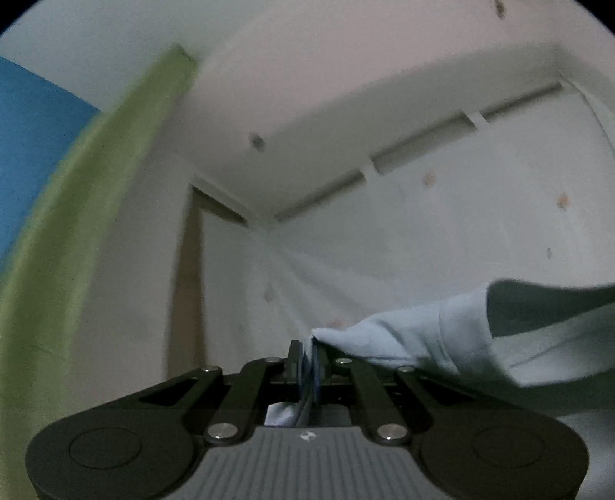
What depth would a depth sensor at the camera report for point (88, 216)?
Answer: 39.7 centimeters
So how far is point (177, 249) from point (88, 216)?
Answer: 51.2 centimeters
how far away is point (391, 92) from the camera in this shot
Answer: 85.2 centimeters
